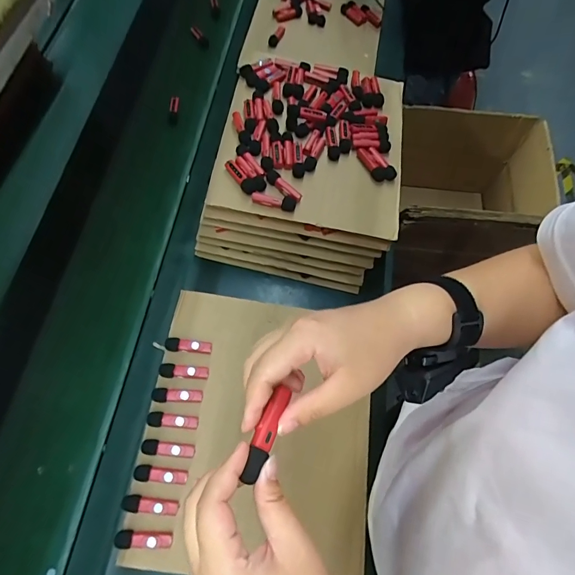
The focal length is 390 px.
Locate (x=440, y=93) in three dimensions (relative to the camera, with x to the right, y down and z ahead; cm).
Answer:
(43.4, -54.8, 111.1)

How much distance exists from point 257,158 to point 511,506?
0.541m

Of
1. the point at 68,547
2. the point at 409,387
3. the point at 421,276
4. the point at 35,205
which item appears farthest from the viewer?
the point at 421,276

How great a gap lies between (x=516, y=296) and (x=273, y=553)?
0.860 ft

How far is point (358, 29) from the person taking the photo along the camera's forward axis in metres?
0.919

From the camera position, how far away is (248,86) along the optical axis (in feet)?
2.238

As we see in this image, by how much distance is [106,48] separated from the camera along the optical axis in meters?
0.885

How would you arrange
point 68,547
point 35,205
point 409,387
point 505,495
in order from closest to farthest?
point 505,495, point 409,387, point 68,547, point 35,205

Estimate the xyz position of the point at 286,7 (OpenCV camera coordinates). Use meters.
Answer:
(-0.003, -0.651, 0.912)

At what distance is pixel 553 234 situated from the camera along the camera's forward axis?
31.2 centimetres

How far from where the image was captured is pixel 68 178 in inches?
28.10

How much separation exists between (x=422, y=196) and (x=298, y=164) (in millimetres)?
806

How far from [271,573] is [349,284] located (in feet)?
1.696

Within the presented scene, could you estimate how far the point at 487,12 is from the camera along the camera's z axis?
3.292 feet

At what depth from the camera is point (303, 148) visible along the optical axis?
63.3cm

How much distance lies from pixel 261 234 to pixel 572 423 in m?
0.491

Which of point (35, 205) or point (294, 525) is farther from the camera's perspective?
point (35, 205)

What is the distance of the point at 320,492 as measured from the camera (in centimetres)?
52.9

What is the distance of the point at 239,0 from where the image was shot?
98.2 cm

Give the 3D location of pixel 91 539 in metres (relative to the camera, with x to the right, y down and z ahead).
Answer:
(-0.269, 0.345, 0.537)

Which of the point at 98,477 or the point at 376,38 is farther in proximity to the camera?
the point at 376,38

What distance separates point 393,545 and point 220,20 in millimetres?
1103

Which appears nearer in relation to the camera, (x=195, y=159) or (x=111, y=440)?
(x=111, y=440)
